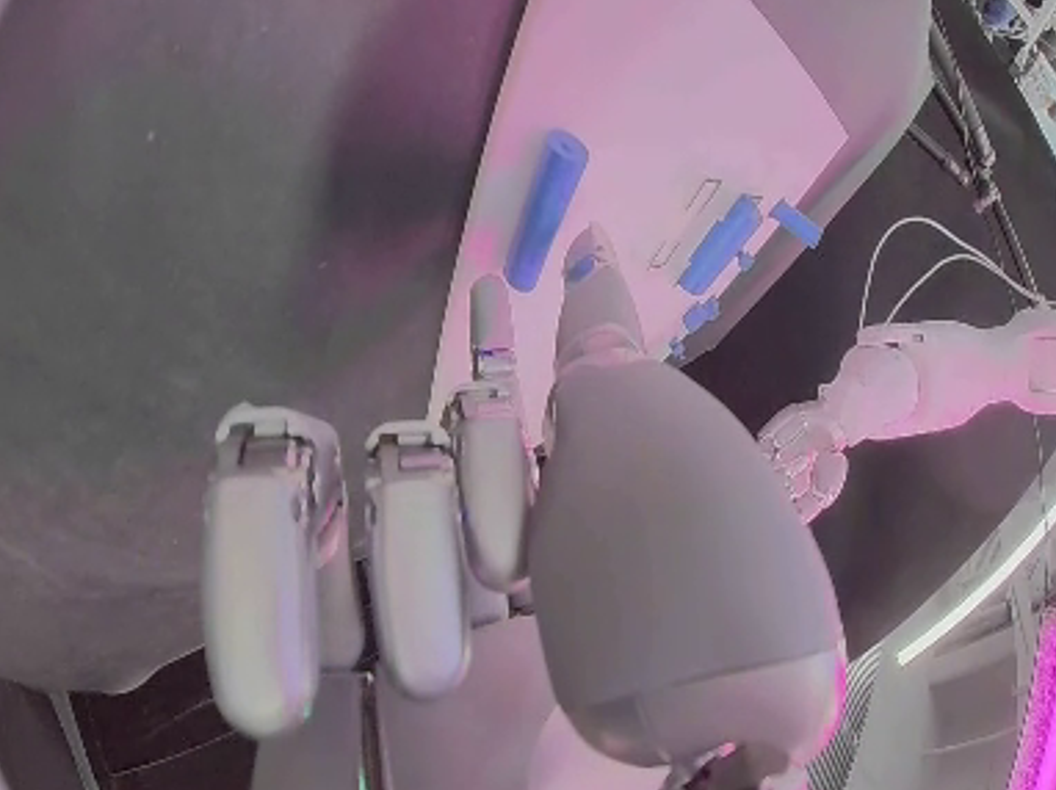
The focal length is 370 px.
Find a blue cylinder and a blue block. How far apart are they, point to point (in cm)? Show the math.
Blue cylinder: pixel (545, 208), depth ≈ 11.4 cm
Blue block: pixel (725, 238), depth ≈ 20.3 cm
Difference in the image plane ≈ 10.4 cm
Depth difference = 20.3 - 11.4 = 8.9 cm
Straight-line distance = √(difference in the image plane² + depth difference²) = √(10.4² + 8.9²) = 13.7 cm
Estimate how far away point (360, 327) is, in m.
0.122
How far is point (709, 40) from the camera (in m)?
0.108
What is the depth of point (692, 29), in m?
0.101
